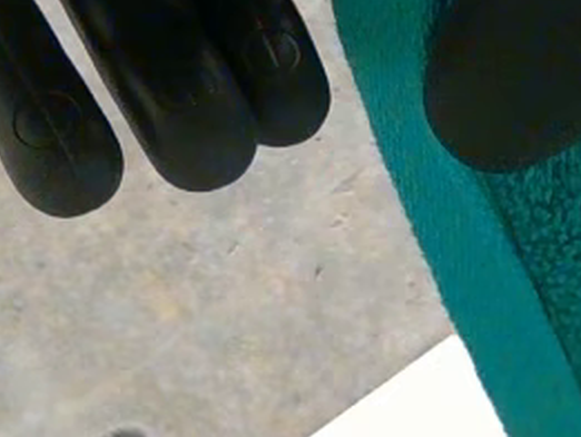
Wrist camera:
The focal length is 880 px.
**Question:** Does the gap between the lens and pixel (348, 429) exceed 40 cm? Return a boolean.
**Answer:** True

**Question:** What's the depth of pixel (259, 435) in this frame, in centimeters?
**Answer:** 65.9

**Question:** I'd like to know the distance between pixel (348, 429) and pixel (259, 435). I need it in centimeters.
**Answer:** 7.1

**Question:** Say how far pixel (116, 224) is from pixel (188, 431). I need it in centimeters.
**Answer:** 16.3

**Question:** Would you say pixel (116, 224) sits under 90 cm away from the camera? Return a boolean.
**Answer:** True

